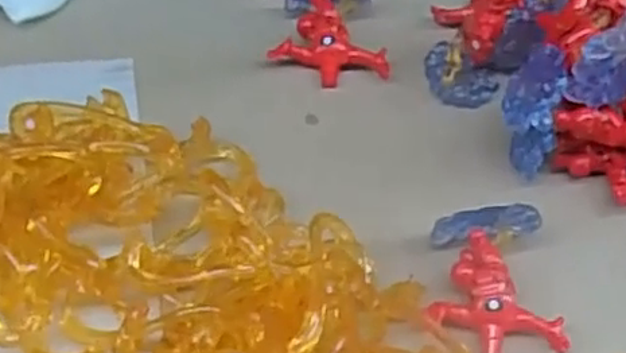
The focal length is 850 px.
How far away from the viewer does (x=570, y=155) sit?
0.33 meters

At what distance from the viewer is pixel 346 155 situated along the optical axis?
1.125 ft

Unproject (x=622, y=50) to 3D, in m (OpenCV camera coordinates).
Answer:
(0.108, -0.044, 0.292)

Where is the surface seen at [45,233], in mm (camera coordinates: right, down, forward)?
(-84, 18, 273)

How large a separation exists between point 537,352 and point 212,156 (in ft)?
0.46

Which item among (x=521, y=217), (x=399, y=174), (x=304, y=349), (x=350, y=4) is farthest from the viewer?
(x=350, y=4)

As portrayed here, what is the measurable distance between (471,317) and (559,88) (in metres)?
0.09

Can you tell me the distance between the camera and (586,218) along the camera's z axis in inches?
12.56

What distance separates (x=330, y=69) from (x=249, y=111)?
38 mm

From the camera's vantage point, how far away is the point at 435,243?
30.8cm

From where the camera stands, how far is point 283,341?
0.834 feet

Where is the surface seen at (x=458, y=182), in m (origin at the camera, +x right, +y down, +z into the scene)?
(0.058, 0.002, 0.335)

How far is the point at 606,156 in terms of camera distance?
0.32 m

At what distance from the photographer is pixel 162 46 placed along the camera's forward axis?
41.7cm

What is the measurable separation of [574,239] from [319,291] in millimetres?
104

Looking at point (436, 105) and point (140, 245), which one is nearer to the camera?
point (140, 245)

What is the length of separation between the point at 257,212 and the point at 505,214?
8.7cm

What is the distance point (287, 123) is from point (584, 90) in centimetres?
11.9

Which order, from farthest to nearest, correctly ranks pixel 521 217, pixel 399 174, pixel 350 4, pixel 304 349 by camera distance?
pixel 350 4
pixel 399 174
pixel 521 217
pixel 304 349

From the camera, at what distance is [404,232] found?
0.32m

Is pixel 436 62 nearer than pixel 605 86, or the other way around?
pixel 605 86

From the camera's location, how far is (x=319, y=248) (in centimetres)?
28.0

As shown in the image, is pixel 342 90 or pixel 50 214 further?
pixel 342 90
